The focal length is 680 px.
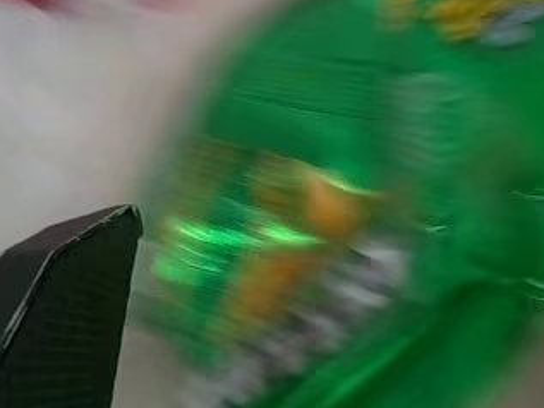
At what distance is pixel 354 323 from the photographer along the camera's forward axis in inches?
5.00

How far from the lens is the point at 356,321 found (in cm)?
12.7

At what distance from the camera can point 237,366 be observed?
13.9 centimetres

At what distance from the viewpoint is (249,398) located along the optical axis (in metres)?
0.136
